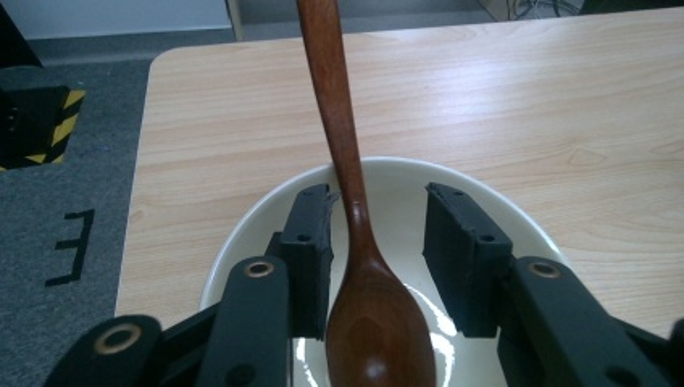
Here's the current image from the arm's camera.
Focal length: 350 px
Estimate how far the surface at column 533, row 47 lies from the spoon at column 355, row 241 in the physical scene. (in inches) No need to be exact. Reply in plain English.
I'd say 13 inches.
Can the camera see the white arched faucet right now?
no
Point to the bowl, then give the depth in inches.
column 241, row 234, 5 inches
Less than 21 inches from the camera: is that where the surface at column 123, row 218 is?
no
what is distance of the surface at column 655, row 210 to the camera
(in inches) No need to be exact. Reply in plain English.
About 9 inches from the camera.
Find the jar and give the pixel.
This photo doesn't show any jar.
